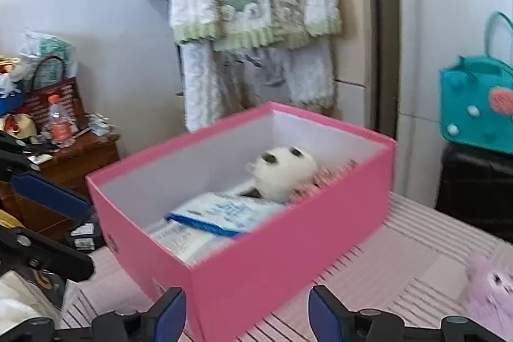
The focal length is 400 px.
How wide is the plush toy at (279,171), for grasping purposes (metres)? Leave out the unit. 0.075
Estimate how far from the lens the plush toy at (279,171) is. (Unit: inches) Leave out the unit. 19.4
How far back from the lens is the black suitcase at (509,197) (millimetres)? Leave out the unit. 839
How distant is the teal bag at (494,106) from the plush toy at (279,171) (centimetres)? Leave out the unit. 66.7
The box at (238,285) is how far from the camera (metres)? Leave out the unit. 0.315
